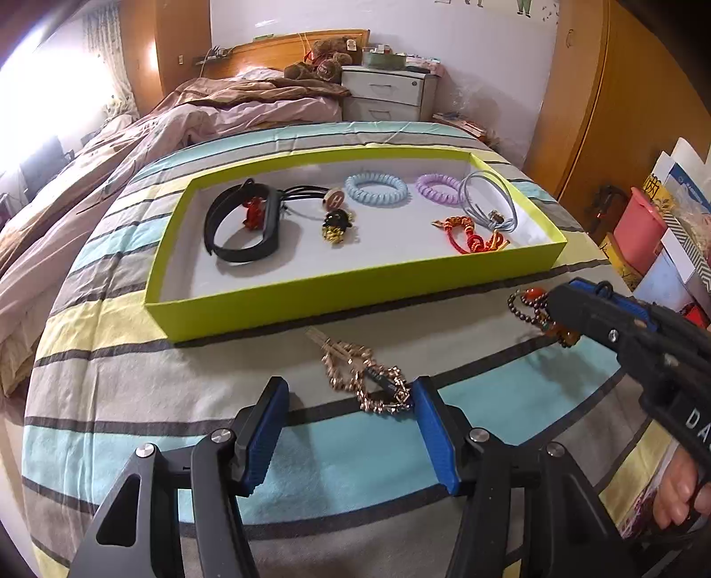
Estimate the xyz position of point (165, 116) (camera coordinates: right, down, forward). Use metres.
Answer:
(-0.534, -0.557, 0.489)

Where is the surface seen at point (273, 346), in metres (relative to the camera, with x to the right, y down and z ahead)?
(-0.041, 0.018, 0.138)

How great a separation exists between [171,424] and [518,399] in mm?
180

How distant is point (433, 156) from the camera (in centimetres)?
23.8

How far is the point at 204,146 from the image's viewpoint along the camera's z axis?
33.3 centimetres

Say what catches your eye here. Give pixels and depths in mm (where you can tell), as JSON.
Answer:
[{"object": "dark bead bracelet", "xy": [531, 307]}, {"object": "black band", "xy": [242, 222]}, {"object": "pink bin", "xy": [640, 231]}, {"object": "red cord bracelet", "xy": [471, 236]}, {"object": "lime-green tray", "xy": [356, 289], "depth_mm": 137}]

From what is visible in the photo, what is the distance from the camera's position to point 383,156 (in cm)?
23.0

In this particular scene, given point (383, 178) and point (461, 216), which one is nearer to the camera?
point (461, 216)

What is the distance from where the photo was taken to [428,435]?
94mm

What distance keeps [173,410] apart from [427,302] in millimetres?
155

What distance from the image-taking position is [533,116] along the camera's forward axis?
39.74 inches

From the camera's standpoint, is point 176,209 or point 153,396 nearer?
point 153,396

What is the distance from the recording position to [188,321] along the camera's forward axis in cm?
12.3

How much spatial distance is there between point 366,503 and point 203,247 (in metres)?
0.196

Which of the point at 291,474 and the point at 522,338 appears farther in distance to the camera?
the point at 522,338

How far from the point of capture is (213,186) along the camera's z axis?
0.669 feet

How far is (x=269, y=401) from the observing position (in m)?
0.097

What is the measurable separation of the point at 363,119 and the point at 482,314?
4.381 feet
